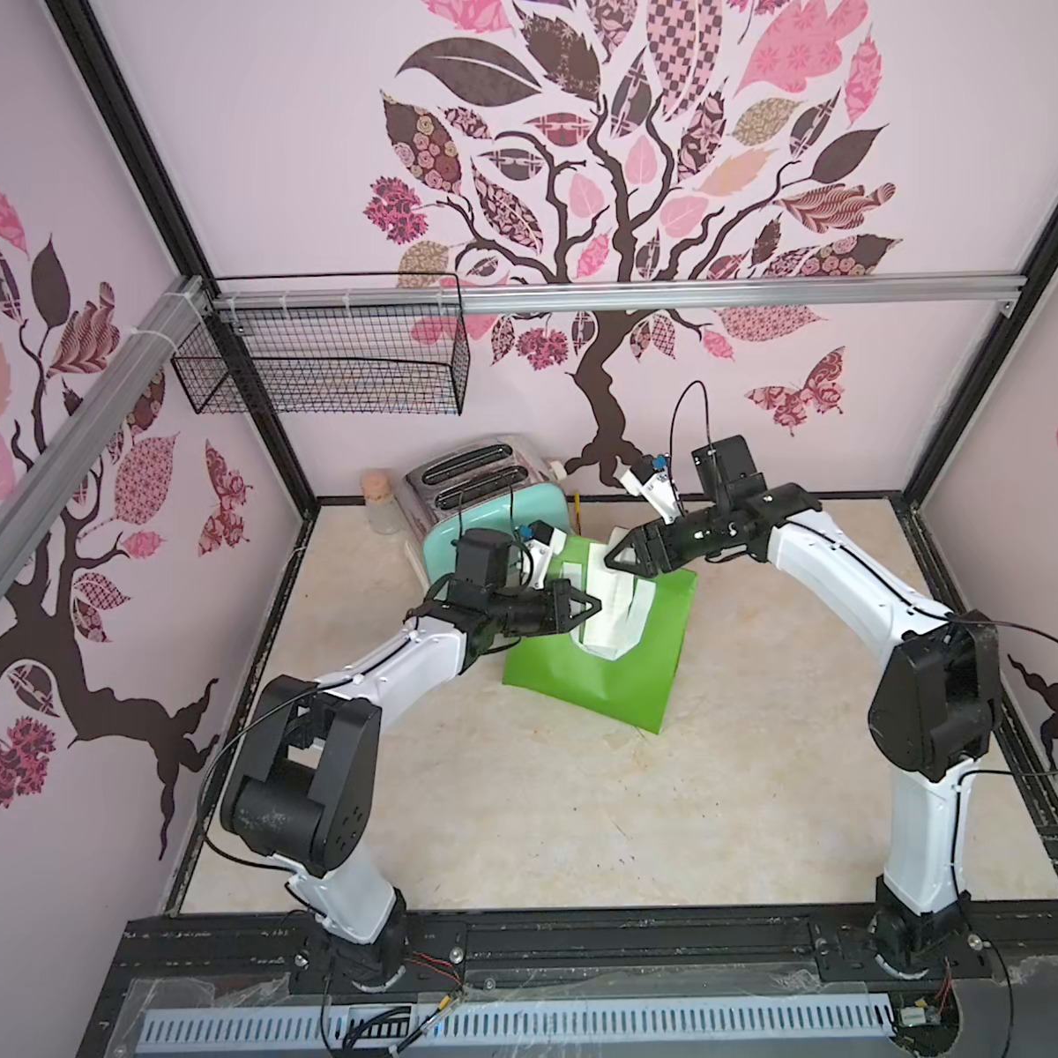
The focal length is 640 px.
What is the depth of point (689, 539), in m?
0.776
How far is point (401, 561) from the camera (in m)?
1.121
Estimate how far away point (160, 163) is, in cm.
80.2
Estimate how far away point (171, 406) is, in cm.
84.9
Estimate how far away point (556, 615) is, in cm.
78.1
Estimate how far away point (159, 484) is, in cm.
85.2
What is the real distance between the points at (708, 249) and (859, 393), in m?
0.404
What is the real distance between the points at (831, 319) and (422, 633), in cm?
80.7
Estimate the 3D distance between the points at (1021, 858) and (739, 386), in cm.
79.8
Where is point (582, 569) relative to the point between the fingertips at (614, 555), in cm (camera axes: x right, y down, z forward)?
-4.3, 1.9, 0.0
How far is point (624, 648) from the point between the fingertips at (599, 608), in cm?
6.3
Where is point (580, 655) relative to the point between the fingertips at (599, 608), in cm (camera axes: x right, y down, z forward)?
-2.7, 6.4, 0.1
